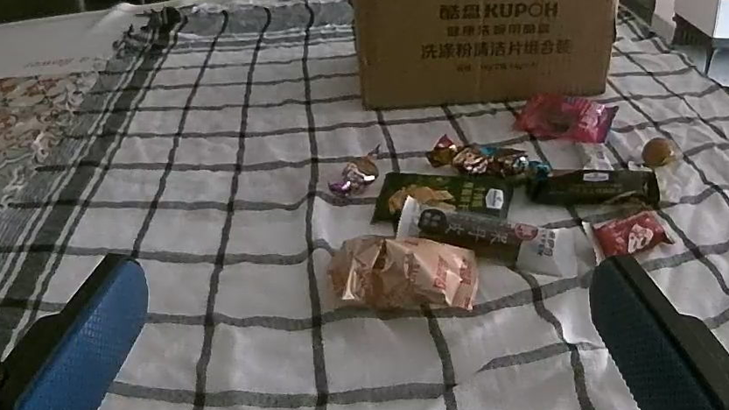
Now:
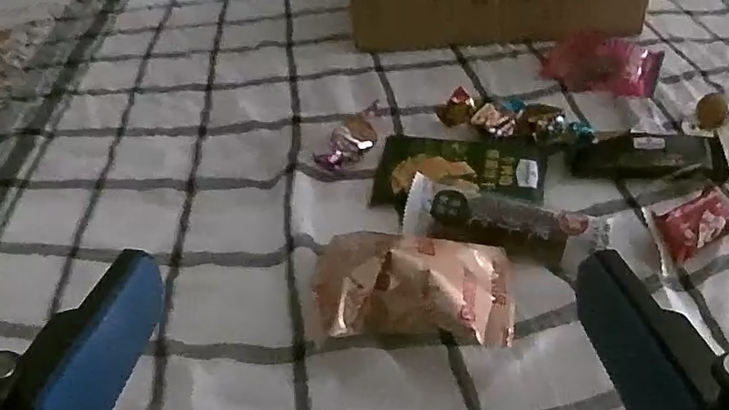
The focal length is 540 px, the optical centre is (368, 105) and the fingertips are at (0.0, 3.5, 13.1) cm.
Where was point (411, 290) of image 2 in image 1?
[400, 269]
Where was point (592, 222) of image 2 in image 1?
[541, 231]
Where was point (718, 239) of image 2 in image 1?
[649, 247]
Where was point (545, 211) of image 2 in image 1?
[505, 224]
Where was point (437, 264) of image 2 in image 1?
[418, 251]
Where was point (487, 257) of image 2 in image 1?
[458, 254]
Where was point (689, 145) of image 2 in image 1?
[629, 178]
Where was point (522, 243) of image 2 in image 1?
[486, 247]
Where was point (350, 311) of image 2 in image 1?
[355, 283]
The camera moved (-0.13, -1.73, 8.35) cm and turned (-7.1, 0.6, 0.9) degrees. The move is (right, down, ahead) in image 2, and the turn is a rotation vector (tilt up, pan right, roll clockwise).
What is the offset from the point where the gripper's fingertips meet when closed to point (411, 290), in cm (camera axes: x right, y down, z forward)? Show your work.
In image 1: (400, 269)
Lens distortion: small
Without the rotation = (400, 269) rotated by (7.1, -0.6, -0.9) degrees = (395, 198)
Disparity in y = 198 - 290 = -92 px
Pixels from centre = 198 - 105 = 93 px
Depth = (focal length * move down - pixels from centre * move ahead) / disparity = (540 * (-1.73) - 93 * 8.35) / (-92) = (-934.2 - 776.55) / (-92) = -1710.75 / (-92) = 18.6 cm
Right of the camera: about 1.6 cm
Down from the camera: about 6.7 cm
From the fingertips = (right, down, depth) - fingertips = (1.6, 6.7, 18.6) - (0.0, 3.5, 13.1) = (1.6, 3.2, 5.5) cm
Between the fingers? no
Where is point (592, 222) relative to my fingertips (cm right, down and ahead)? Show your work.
In image 1: (541, 231)
Lens distortion: noticeable, but triangulation still works here
Without the rotation = (541, 231) rotated by (7.1, -0.6, -0.9) degrees = (533, 159)
Disparity in y = 159 - 222 = -63 px
Pixels from centre = 159 - 105 = 54 px
Depth = (focal length * move down - pixels from centre * move ahead) / disparity = (540 * (-1.73) - 54 * 8.35) / (-63) = (-934.2 - 450.9) / (-63) = -1385.1 / (-63) = 22.0 cm
Right of the camera: about 9.8 cm
Down from the camera: about 5.1 cm
From the fingertips = (right, down, depth) - fingertips = (9.8, 5.1, 22.0) - (0.0, 3.5, 13.1) = (9.8, 1.6, 8.9) cm
Between the fingers? no
